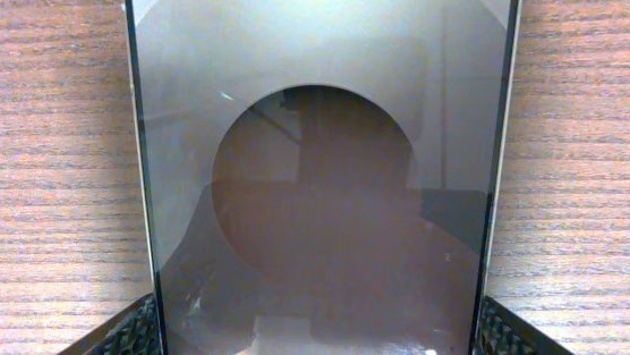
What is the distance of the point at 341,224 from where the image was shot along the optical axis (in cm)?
8.5

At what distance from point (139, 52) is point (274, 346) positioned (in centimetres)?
7.5

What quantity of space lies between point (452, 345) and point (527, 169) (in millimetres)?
47

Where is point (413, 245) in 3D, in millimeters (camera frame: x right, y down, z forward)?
(23, 16, 85)

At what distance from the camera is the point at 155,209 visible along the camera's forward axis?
8.6 centimetres

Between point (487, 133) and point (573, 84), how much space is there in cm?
2.5

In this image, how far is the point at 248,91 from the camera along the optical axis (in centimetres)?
8.0

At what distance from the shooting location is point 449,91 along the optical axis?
0.253 feet

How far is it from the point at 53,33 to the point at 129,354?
7.3 centimetres

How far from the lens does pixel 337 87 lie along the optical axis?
0.079 metres

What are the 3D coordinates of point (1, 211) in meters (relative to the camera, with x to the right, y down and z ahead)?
(-0.080, 0.009, 0.096)

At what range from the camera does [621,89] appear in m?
0.081

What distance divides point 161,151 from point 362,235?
1.94 inches

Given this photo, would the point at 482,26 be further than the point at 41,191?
No

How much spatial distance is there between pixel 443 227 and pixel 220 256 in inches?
2.08

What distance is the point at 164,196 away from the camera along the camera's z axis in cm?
8.5

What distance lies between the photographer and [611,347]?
9.6 cm

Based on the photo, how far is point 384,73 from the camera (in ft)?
0.253

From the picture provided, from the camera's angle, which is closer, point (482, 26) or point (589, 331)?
point (482, 26)

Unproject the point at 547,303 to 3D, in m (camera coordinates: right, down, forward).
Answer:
(0.062, 0.033, 0.094)
